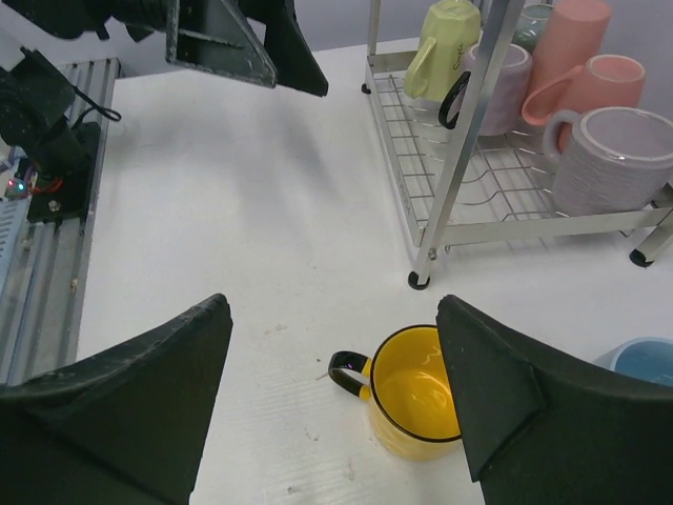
- If the picture loses rows of pixels from its bottom, does the yellow mug @ (x=407, y=395) outlast the ribbed lilac-grey mug @ (x=615, y=162)?
- no
- Suppose an object were set at the exact midpoint of the ribbed lilac-grey mug @ (x=615, y=162) and the yellow mug @ (x=407, y=395). Would it show up left of the ribbed lilac-grey mug @ (x=615, y=162) in the image?
- yes
- Would turning the camera to the left make the ribbed lilac-grey mug @ (x=615, y=162) drift toward the edge of the frame?
- yes
- Which side of the yellow mug @ (x=407, y=395), left or right in the camera view, faces away from the light blue cup @ (x=641, y=358)?
- left
- If I tell the robot to shift its gripper leftward in the camera frame, will that help it reach the light blue cup @ (x=641, y=358)?
- no
- Treating the picture as a map oriented with south at the top, which is further south: the yellow mug @ (x=407, y=395) or the ribbed lilac-grey mug @ (x=615, y=162)?
- the ribbed lilac-grey mug
